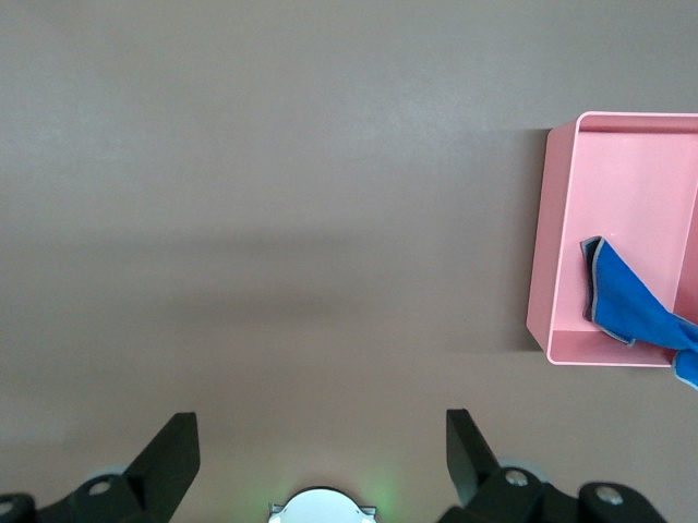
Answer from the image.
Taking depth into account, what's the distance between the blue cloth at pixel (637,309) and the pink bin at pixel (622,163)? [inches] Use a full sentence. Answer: The real-world distance between the blue cloth at pixel (637,309) and the pink bin at pixel (622,163) is approximately 8.2in.
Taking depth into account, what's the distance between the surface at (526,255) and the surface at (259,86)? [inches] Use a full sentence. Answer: The real-world distance between the surface at (526,255) and the surface at (259,86) is approximately 18.1in.
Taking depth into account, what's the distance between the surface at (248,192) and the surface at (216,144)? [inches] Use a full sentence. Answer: The real-world distance between the surface at (248,192) and the surface at (216,144) is approximately 3.2in.
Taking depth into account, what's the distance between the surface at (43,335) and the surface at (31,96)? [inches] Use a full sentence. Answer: The real-world distance between the surface at (43,335) and the surface at (31,96) is approximately 14.6in.
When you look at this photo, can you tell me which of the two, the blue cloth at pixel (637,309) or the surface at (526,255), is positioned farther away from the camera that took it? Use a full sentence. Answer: Between the blue cloth at pixel (637,309) and the surface at (526,255), the greater distance from the camera belongs to the surface at (526,255).
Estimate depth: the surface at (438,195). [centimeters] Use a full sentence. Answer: Measured from the camera, the surface at (438,195) is 61.7cm away.
